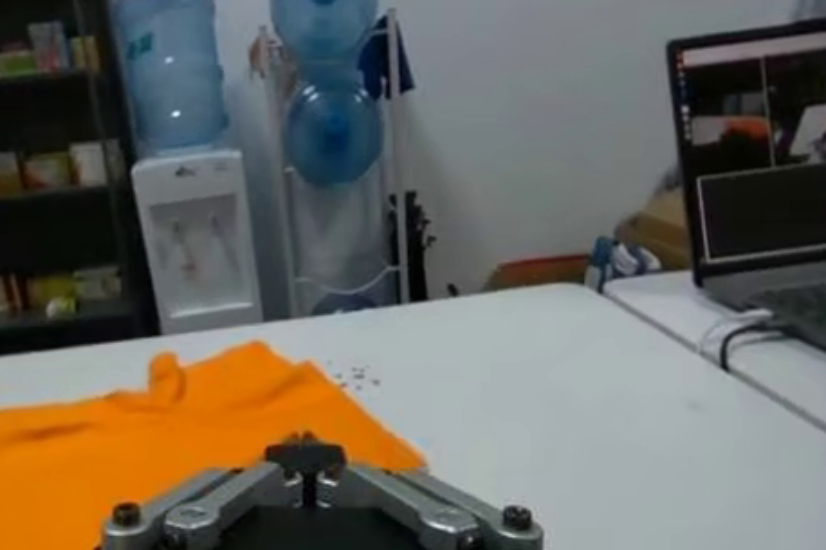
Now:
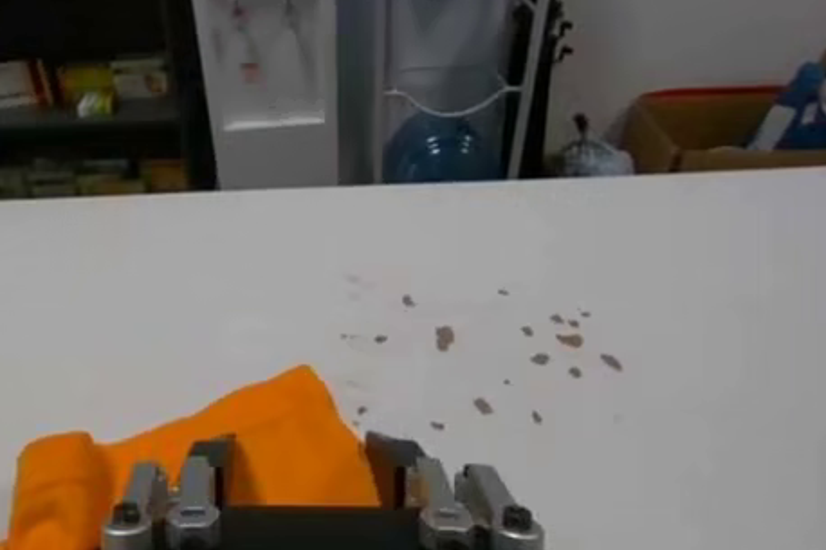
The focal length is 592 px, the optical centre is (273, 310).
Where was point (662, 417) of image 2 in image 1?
[389, 391]
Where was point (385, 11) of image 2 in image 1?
[290, 221]
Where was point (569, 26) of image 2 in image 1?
[428, 222]
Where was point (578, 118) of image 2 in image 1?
[449, 286]
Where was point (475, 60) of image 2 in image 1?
[365, 251]
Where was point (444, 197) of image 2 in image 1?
[302, 320]
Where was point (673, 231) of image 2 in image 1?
[414, 323]
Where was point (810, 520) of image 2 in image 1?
[436, 413]
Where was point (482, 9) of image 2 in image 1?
[364, 215]
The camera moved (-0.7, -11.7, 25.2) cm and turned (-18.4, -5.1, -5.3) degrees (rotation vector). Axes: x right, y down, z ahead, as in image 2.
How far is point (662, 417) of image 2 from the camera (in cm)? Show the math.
Same point in image 1: (389, 391)
Lens distortion: small
With the camera's turn undone = (389, 391) rotated by (18.4, 5.1, 5.3) degrees = (447, 212)
Disparity in x = 447 − 662 = -215 px
Pixels from centre = 447 − 273 = 174 px
Depth = (focal length × move right − pixels from centre × move ahead) ÷ disparity = (592 × (-0.7) − 174 × 25.2) ÷ (-215) = (-414.4 − 4384.8) ÷ (-215) = -4799.2 ÷ (-215) = 22.3 cm
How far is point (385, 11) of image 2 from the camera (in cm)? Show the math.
Same point in image 1: (290, 221)
Lens distortion: small
With the camera's turn undone = (290, 221) rotated by (18.4, 5.1, 5.3) degrees = (367, 13)
Disparity in x = 367 − 385 = -18 px
Pixels from centre = 367 − 273 = 94 px
Depth = (focal length × move right − pixels from centre × move ahead) ÷ disparity = (592 × (-0.7) − 94 × 25.2) ÷ (-18) = (-414.4 − 2368.8) ÷ (-18) = -2783.2 ÷ (-18) = 154.6 cm
